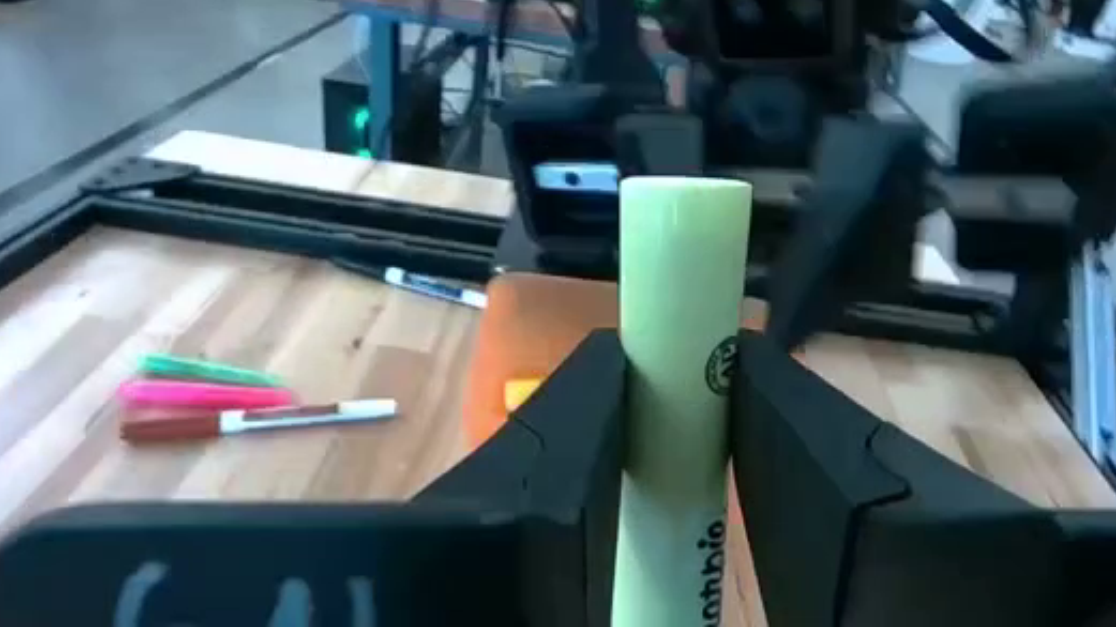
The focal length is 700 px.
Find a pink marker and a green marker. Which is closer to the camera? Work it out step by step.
Pink marker: at (148, 392), depth ≈ 37.8 cm
Green marker: at (686, 212), depth ≈ 8.5 cm
Depths: 8.5 < 37.8
Answer: green marker
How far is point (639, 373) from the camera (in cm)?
9.1
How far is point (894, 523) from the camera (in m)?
0.06
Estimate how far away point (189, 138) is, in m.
0.64
